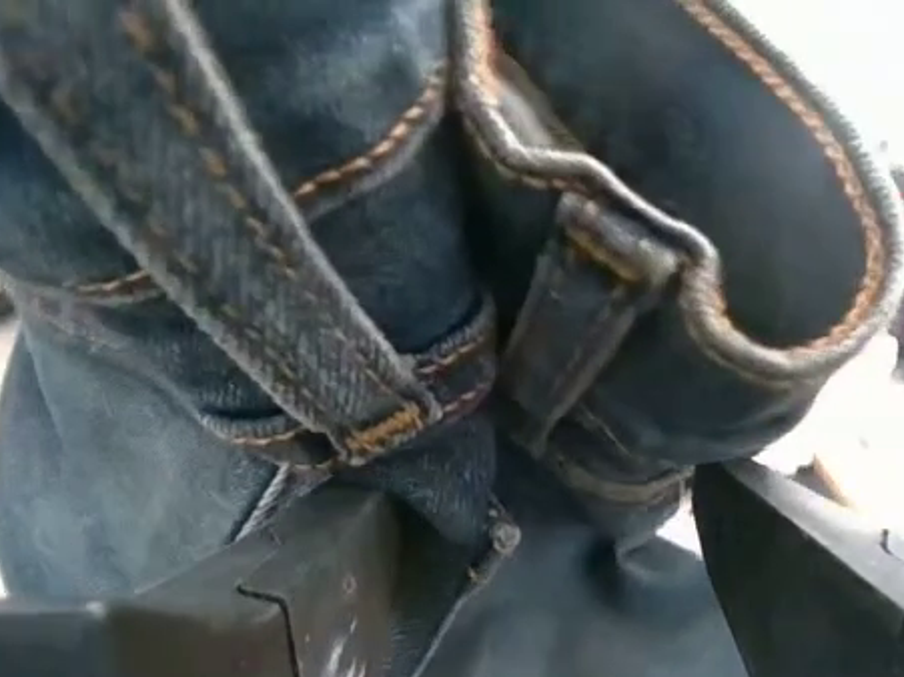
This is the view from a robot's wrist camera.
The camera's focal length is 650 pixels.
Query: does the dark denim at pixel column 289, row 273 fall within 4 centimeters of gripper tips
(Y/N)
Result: N.
